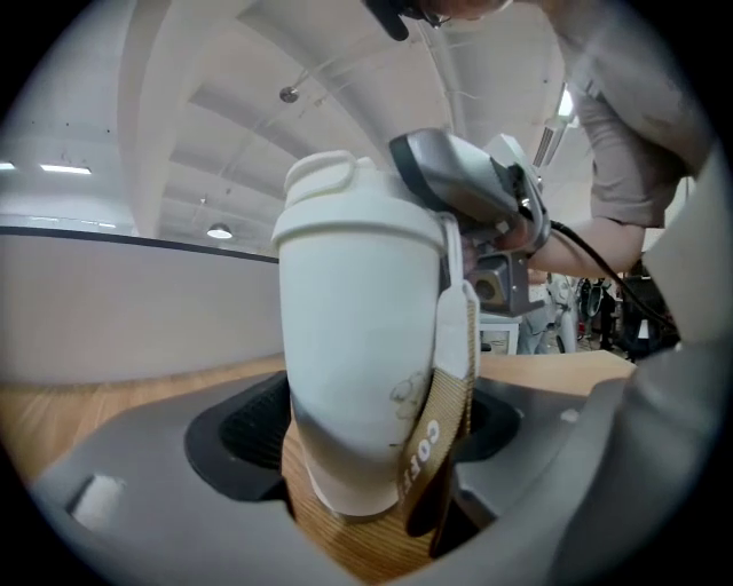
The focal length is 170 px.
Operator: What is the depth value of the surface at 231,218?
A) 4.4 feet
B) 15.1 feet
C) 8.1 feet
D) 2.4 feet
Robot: B)
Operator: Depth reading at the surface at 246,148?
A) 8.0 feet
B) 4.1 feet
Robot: A)
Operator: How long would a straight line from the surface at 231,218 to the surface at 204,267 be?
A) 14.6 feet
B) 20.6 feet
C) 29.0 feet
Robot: B)
